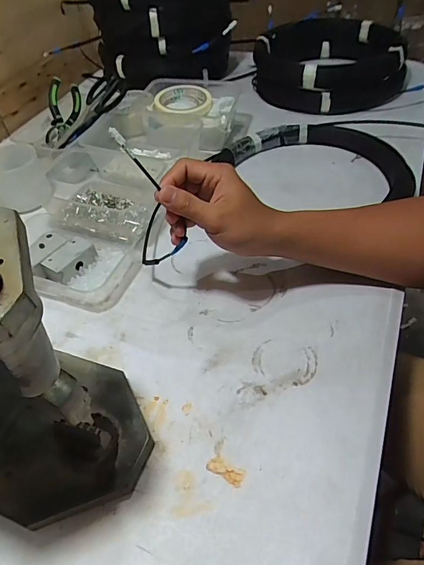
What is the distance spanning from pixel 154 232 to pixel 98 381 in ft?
0.851

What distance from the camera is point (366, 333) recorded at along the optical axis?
16.98 inches

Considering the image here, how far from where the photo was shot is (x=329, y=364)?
1.347 ft

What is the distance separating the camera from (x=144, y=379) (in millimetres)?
423

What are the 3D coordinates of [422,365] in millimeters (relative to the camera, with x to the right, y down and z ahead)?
(293, 117, 566)

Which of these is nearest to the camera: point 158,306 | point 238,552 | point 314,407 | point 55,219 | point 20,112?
point 238,552

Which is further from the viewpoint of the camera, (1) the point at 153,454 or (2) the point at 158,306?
(2) the point at 158,306

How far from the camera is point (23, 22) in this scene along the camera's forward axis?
0.894 metres

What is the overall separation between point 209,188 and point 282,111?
1.428 ft

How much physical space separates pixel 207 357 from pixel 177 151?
447 mm

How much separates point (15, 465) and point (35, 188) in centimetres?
40.7

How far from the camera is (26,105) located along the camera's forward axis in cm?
97.6

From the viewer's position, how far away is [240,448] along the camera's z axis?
362 millimetres

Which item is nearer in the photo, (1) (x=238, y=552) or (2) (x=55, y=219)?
(1) (x=238, y=552)

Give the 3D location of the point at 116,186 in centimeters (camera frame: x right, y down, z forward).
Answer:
(-15.8, -15.9, 67.9)

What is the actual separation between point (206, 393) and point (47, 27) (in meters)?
0.910

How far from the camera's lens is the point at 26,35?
920mm

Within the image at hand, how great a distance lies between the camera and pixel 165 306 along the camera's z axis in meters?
0.492

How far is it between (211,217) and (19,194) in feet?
1.177

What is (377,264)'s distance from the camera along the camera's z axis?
44.5 centimetres

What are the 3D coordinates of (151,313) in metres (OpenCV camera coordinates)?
(-0.073, 0.037, 0.486)

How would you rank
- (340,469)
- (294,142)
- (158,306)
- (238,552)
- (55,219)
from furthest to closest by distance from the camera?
1. (294,142)
2. (55,219)
3. (158,306)
4. (340,469)
5. (238,552)

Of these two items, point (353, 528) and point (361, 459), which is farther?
point (361, 459)
